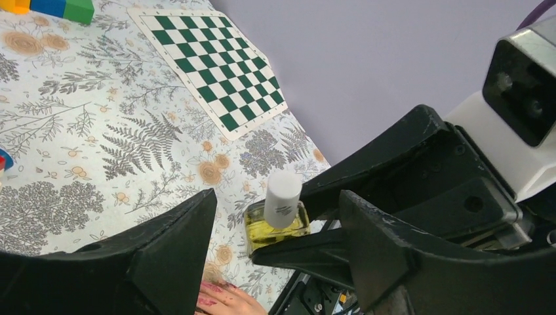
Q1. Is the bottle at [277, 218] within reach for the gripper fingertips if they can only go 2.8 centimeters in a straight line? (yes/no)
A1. yes

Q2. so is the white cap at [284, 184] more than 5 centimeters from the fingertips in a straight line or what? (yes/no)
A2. no

